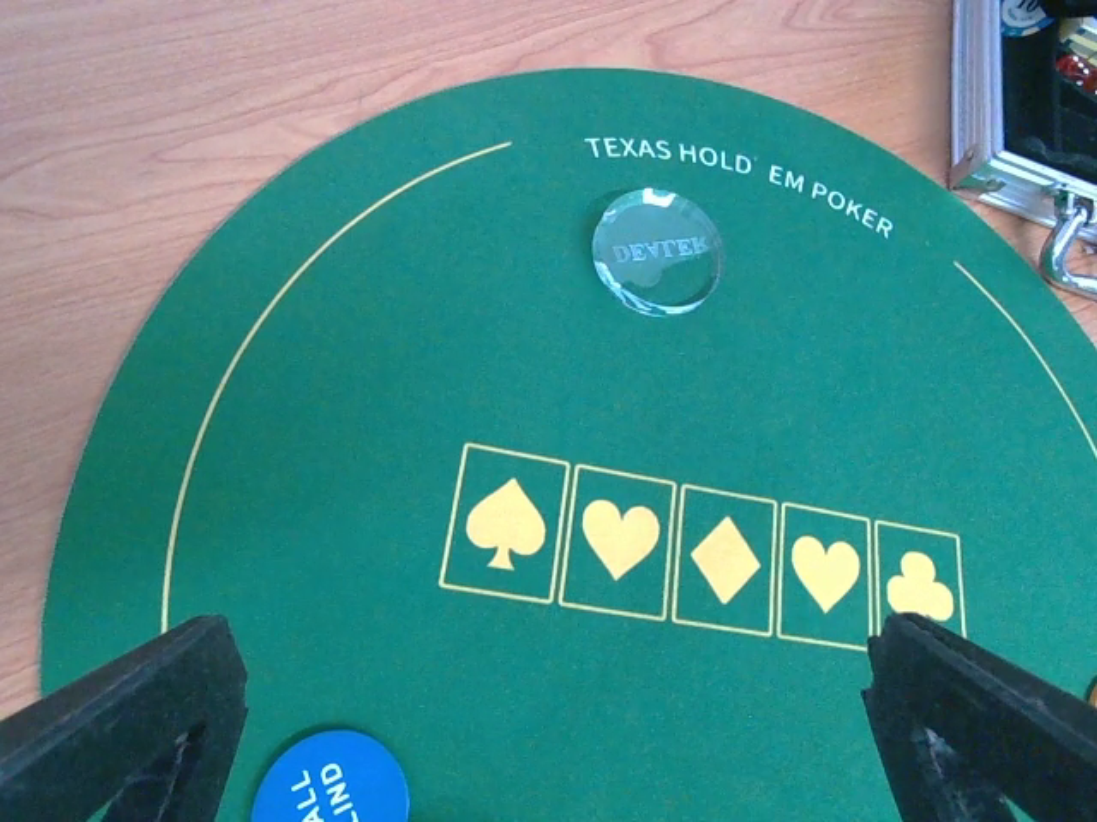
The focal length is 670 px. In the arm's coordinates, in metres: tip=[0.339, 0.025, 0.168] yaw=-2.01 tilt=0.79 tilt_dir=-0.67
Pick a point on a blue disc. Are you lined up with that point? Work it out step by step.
Blue disc: at (336, 774)
Where the gripper would land if lowered straight down: (458, 648)
Offset right in the image ≈ -0.039 m
Offset up in the image ≈ -0.039 m
Image right, in the arm's axes = (cos(yaw), sin(yaw)) = (cos(-2.01), sin(-2.01)) = (-0.425, -0.905)
Image up, in the arm's axes = (-sin(yaw), cos(yaw)) = (0.905, -0.425)
Move = offset right × image right + offset up × image up = -0.039 × (-0.425, -0.905) + (-0.039) × (0.905, -0.425) = (-0.019, 0.052) m
Goal = tip + move = (0.339, 0.025) + (-0.019, 0.052) = (0.320, 0.077) m
Distance to move = √((-0.019)² + 0.052²) = 0.055 m
Lined up (within 0.02 m)? 0.055 ≥ 0.02, so no
